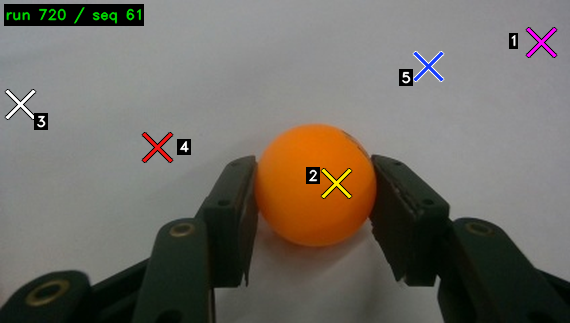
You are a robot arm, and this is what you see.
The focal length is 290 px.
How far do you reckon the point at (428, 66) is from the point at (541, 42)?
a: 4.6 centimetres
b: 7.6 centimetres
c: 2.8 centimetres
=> b: 7.6 centimetres
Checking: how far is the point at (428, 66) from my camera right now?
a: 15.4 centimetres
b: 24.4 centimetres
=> a: 15.4 centimetres
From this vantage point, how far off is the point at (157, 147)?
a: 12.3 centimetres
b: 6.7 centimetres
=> a: 12.3 centimetres
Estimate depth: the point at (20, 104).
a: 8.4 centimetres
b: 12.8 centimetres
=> b: 12.8 centimetres
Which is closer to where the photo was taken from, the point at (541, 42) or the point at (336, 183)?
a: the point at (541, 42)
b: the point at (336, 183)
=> b: the point at (336, 183)
